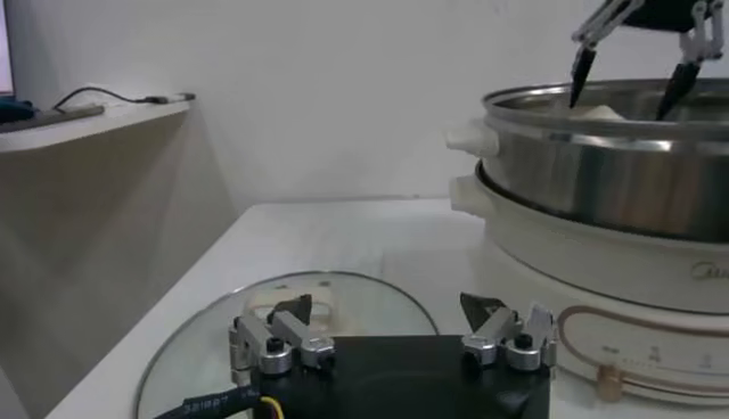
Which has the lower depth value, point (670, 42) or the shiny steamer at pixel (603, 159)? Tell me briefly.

Looks like the shiny steamer at pixel (603, 159).

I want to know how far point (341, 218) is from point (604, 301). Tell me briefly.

Best guess: 45.2 centimeters.

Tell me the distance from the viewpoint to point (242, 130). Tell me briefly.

Roughly 70.6 centimeters.

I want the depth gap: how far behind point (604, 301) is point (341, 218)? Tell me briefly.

By about 38.8 centimeters.

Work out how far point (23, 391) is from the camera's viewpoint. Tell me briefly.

About 101.3 centimeters from the camera.

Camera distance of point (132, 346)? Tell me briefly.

Roughly 39.1 centimeters from the viewpoint.

